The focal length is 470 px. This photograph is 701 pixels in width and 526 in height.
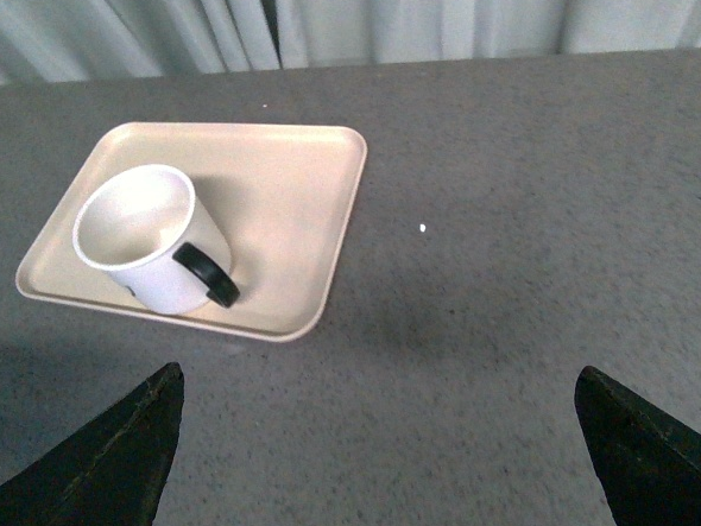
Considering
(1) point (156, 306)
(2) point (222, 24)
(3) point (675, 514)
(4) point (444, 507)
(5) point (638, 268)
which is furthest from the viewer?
(2) point (222, 24)

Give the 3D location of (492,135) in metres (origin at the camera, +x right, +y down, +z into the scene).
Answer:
(0.132, -0.118, 0.442)

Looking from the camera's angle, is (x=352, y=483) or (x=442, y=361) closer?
(x=352, y=483)

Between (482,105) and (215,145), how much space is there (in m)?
0.275

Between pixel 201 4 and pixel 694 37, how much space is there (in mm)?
481

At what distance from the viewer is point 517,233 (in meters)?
0.378

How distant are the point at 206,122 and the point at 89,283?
0.203 metres

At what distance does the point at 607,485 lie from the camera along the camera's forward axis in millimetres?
89

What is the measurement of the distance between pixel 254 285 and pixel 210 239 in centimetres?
5.5

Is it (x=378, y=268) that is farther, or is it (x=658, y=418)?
(x=378, y=268)

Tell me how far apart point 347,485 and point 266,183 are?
280 millimetres

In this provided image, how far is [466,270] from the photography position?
1.207 ft

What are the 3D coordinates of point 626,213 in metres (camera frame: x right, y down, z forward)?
(0.217, -0.039, 0.373)

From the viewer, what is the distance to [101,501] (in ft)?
0.226

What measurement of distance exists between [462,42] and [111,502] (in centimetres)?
51.4

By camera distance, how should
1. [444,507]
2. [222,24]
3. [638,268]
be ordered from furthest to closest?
[222,24], [638,268], [444,507]

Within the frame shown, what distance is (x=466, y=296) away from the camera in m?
0.355

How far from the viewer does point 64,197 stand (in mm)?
478

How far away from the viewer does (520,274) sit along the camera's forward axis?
35.8 cm

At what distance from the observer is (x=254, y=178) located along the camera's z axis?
1.509 ft

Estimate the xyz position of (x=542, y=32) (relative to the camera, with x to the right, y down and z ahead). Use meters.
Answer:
(0.193, -0.232, 0.481)

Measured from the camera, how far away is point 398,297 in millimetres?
364

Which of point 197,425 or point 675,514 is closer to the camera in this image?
point 675,514
